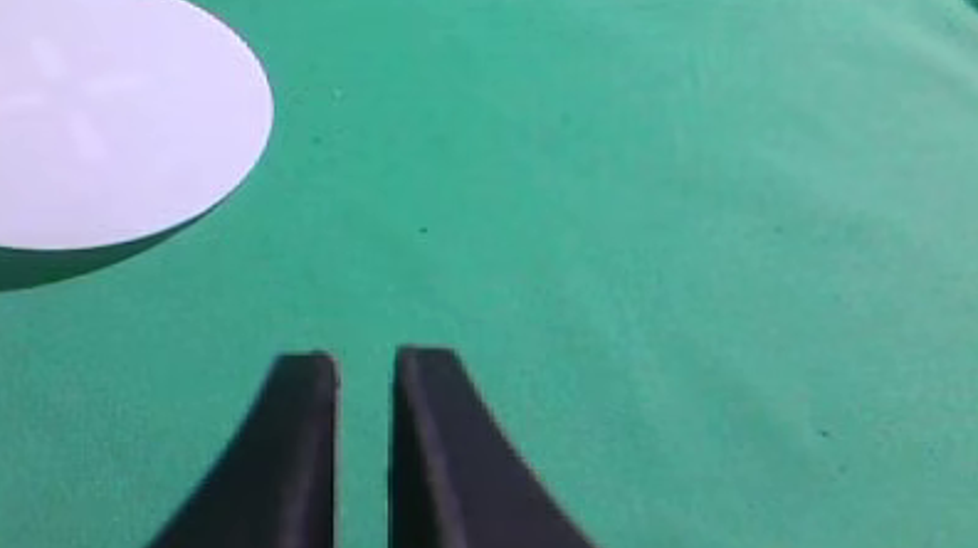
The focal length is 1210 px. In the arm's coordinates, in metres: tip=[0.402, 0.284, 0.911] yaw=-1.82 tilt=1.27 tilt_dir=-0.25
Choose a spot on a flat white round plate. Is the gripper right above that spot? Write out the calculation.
Flat white round plate: pixel (53, 109)
Going straight down, the gripper lands: below the image
Gap right in the image ≈ -0.087 m
Gap up in the image ≈ 0.195 m
Image right, in the arm's axes = (cos(yaw), sin(yaw)) = (cos(-1.82), sin(-1.82)) = (-0.247, -0.969)
Image up, in the arm's axes = (-sin(yaw), cos(yaw)) = (0.969, -0.247)
Move = gap right × image right + gap up × image up = -0.087 × (-0.247, -0.969) + 0.195 × (0.969, -0.247) = (0.210, 0.036) m
Goal = tip + move = (0.402, 0.284) + (0.210, 0.036) = (0.612, 0.320) m
Length of the move = √(0.210² + 0.036²) = 0.213 m
Lined up (within 0.02 m)? 0.213 ≥ 0.02, so no
